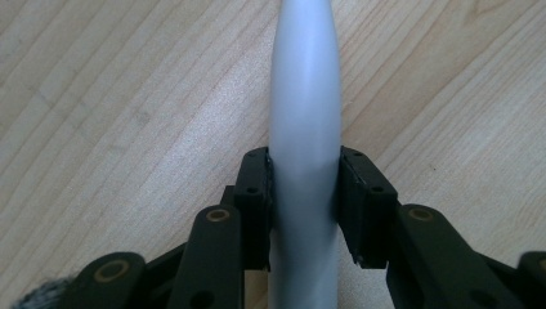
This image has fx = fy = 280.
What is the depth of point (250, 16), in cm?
10.4
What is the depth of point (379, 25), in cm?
10.5
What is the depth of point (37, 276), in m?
0.11
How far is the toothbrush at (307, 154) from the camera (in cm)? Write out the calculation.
Real span ~ 2.1 cm
Endpoints: (271, 154), (339, 154)
Span in the image = 339 - 271 = 68 px
Depth = focal length * real span / span in the image = 280 * 2.1 / 68 = 8.6 cm
